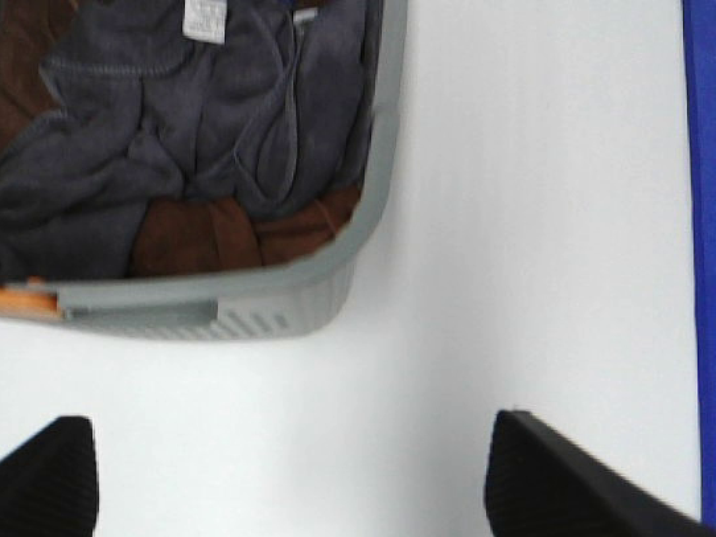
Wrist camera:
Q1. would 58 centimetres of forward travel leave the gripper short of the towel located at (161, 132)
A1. no

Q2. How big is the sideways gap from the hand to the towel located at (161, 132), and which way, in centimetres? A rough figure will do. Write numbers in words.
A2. eight centimetres left

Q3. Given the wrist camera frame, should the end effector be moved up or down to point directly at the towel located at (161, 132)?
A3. up

